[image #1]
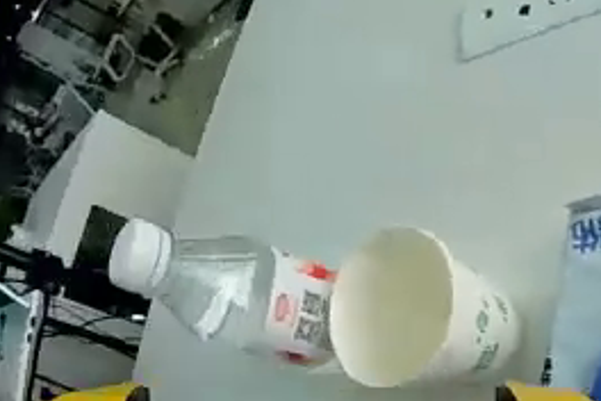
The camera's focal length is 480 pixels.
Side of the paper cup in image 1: right.
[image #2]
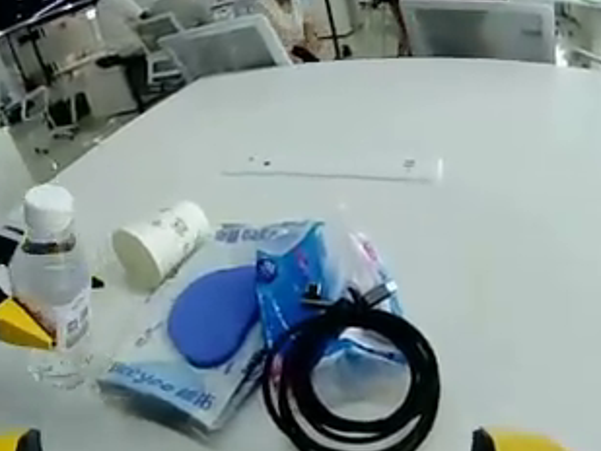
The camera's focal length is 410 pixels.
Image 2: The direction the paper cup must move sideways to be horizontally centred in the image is right.
